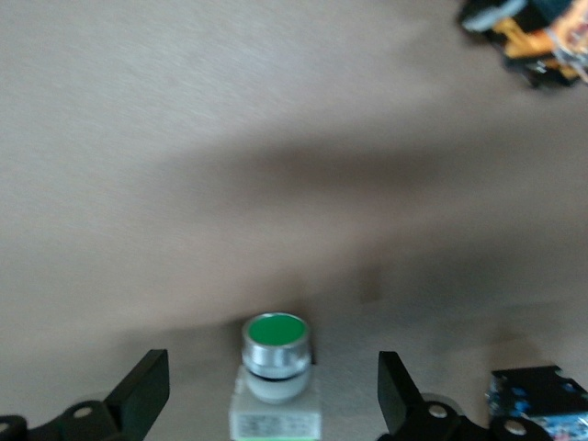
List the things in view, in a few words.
Push button on white base, two black gripper fingers, orange-and-black object, black-and-blue item
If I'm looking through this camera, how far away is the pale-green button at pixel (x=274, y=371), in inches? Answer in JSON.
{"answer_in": 5.7}
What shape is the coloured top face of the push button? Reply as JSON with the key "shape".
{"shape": "round"}
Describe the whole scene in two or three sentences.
A push button with a green top and a shiny silver ring sits on a white base at the bottom centre, between two black gripper fingers. The surface around it is plain and greyish-beige, with soft shadows across it. A blurry orange, black and blue object is cut off at the top right, and a black and blue item is partly in view at the bottom right.
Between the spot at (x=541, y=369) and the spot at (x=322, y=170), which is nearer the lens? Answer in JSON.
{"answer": "spot at (x=322, y=170)"}
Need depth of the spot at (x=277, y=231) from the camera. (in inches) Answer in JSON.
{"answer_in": 6.0}
